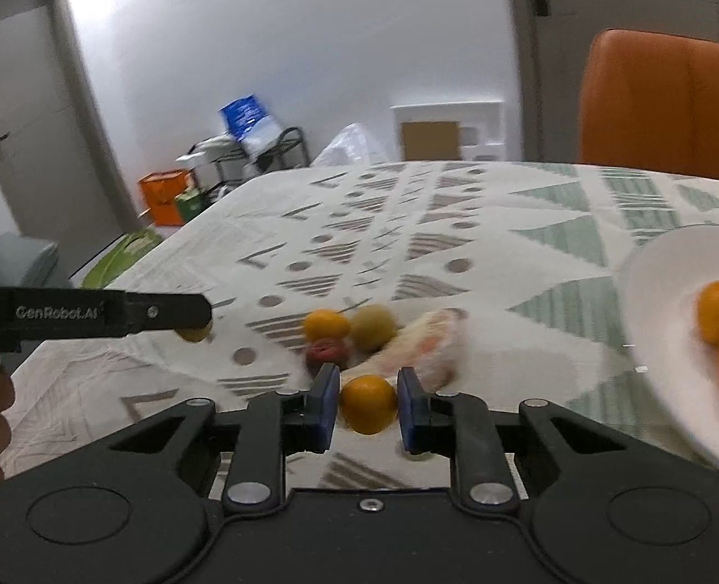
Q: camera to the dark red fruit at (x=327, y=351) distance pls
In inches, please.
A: In camera coordinates, the dark red fruit at (x=327, y=351) has a depth of 9.0 inches.
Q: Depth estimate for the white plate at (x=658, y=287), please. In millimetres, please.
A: Relative to the camera, the white plate at (x=658, y=287) sits at a depth of 196 millimetres.
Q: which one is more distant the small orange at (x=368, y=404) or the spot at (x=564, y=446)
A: Out of the small orange at (x=368, y=404) and the spot at (x=564, y=446), the one further from the camera is the small orange at (x=368, y=404).
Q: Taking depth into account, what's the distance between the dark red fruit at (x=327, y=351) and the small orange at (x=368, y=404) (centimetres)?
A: In the real scene, the dark red fruit at (x=327, y=351) and the small orange at (x=368, y=404) are separated by 11.1 centimetres, point to point.
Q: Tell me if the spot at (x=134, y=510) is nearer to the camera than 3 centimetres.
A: No
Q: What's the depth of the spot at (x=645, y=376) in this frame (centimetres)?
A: From where the picture was taken, the spot at (x=645, y=376) is about 14.1 centimetres away.
